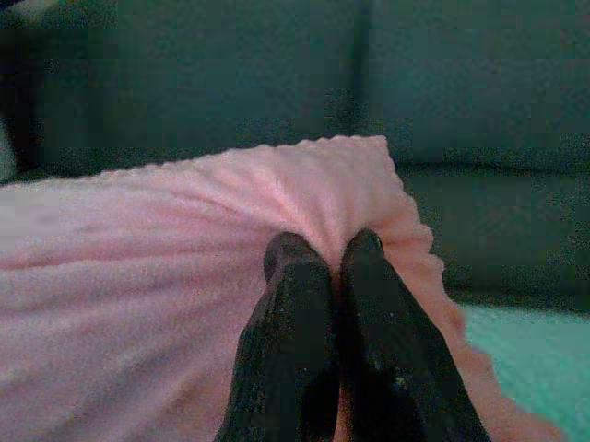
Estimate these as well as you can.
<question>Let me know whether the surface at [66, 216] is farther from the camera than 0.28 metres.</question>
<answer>No</answer>
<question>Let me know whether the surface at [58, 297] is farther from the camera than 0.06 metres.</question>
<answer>Yes</answer>
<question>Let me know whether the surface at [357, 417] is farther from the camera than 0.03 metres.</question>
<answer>Yes</answer>
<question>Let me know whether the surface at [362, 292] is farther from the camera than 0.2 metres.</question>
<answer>No</answer>
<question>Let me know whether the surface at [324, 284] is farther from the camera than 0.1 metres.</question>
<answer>No</answer>
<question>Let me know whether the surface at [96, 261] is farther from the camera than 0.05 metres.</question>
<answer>Yes</answer>
